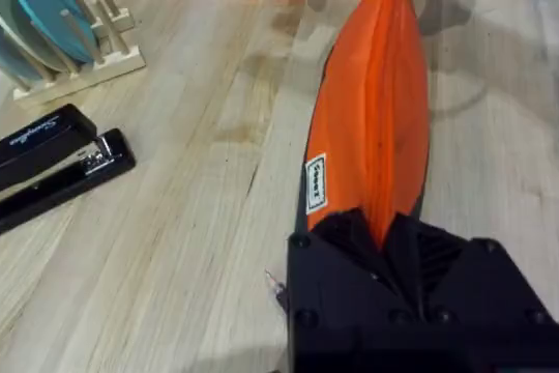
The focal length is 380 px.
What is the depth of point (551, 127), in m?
0.294
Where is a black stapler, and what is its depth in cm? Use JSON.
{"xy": [41, 148], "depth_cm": 27.0}
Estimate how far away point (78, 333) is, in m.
0.261
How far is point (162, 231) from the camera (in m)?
0.291
